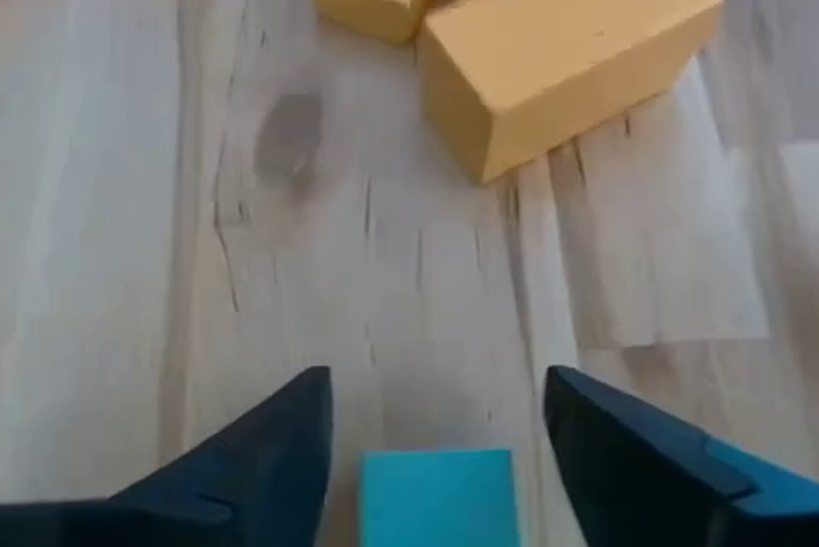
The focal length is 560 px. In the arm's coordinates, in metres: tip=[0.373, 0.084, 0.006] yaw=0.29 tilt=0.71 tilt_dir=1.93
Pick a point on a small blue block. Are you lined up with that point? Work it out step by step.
Small blue block: pixel (433, 525)
Where the gripper would land if lowered straight down: (449, 402)
Error right in the picture ≈ -0.004 m
Error up in the picture ≈ -0.024 m
Picture right, in the arm's axes = (cos(yaw), sin(yaw)) = (cos(0.29), sin(0.29)) = (0.958, 0.286)
Picture up, in the arm's axes = (-sin(yaw), cos(yaw)) = (-0.286, 0.958)
Move = error right * picture right + error up * picture up = -0.004 * (0.958, 0.286) + (-0.024) * (-0.286, 0.958) = (0.003, -0.024) m
Target = tip + move = (0.373, 0.084) + (0.003, -0.024) = (0.376, 0.060) m
Distance to move = sqrt(0.003^2 + (-0.024)^2) = 0.024 m
Lined up (within 0.02 m)? 0.024 >= 0.02, so no
